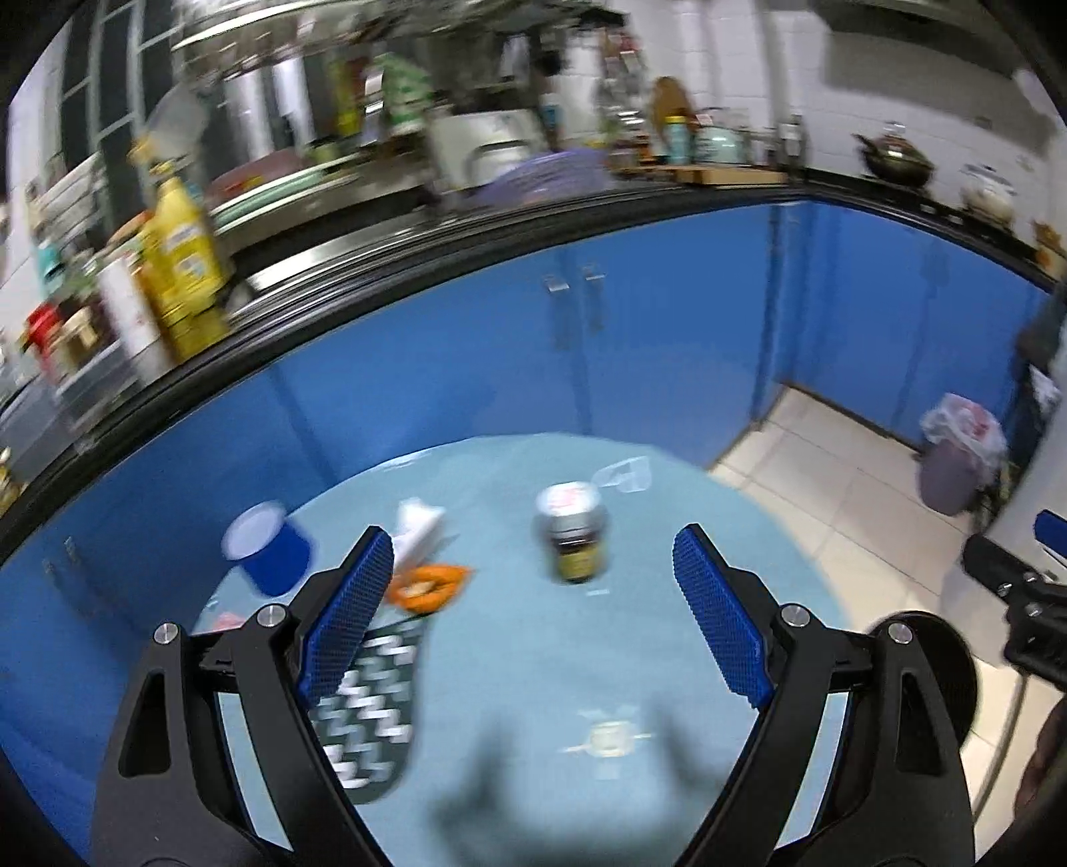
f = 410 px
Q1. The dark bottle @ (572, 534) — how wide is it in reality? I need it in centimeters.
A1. Roughly 4.1 centimeters.

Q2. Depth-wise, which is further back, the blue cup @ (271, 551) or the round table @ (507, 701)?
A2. The blue cup.

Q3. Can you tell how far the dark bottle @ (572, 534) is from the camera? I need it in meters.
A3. Roughly 0.259 meters.

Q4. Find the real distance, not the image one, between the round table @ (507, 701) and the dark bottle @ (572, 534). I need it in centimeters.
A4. Roughly 11.8 centimeters.

